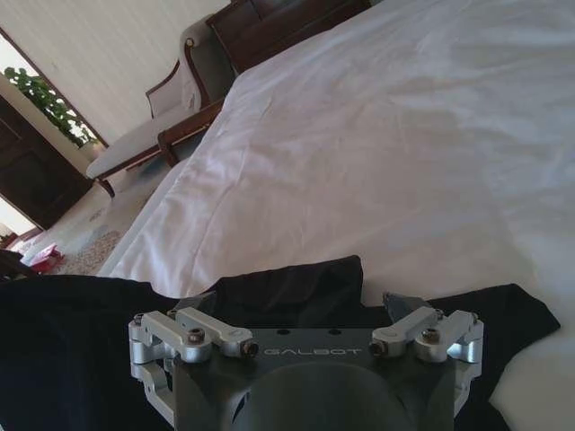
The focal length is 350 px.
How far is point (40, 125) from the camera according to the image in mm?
4345

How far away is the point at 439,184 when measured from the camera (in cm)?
40.1

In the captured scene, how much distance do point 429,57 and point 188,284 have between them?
567mm

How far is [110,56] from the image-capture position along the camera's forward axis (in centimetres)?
347.3

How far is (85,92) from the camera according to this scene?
377.4 cm

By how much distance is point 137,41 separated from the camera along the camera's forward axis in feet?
11.004

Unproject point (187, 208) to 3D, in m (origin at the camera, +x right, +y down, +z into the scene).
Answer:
(-0.199, -0.019, 0.731)

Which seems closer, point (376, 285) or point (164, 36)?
point (376, 285)

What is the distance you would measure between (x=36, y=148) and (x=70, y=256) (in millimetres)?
2080

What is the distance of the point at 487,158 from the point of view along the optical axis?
0.396 meters

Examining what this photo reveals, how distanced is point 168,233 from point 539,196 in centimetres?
58.5

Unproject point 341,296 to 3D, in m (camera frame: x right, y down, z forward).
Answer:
(0.046, 0.063, 0.279)

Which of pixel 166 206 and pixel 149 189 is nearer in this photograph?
pixel 166 206

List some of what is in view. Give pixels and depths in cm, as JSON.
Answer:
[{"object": "T-shirt", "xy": [296, 278], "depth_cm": 34.5}]

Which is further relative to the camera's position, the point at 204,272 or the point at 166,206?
the point at 166,206

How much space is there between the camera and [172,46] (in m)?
3.330

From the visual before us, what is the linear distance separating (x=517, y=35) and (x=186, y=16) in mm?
3280

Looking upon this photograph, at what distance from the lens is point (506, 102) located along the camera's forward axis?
441mm
